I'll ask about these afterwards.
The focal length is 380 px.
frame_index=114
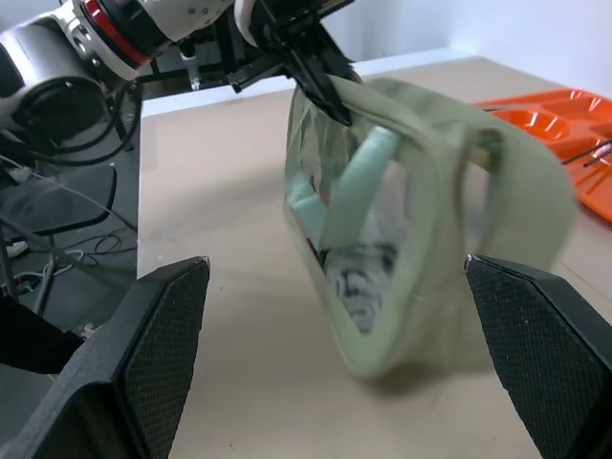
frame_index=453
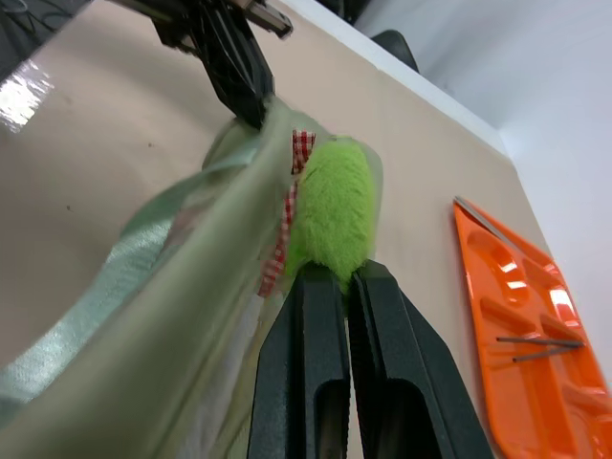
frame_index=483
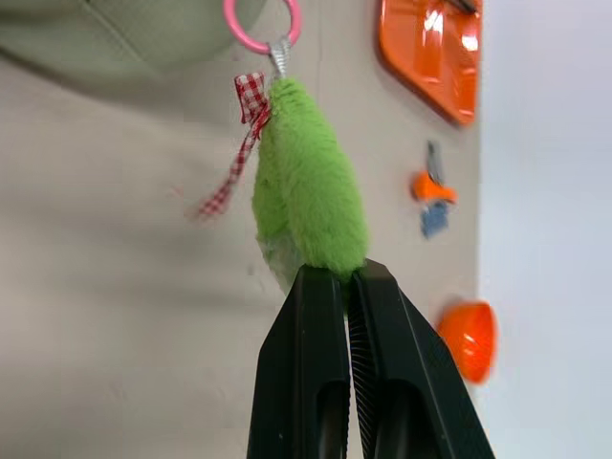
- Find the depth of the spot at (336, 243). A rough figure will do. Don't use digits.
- three inches
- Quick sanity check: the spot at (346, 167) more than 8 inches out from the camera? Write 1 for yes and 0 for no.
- 0
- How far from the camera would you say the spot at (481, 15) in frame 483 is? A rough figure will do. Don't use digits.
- twenty-four inches
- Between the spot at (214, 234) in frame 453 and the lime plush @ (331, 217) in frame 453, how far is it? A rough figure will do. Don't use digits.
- two inches
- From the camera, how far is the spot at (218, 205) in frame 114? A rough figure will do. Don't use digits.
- eighteen inches
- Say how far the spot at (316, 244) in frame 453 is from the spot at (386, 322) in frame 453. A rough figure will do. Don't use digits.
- one inch
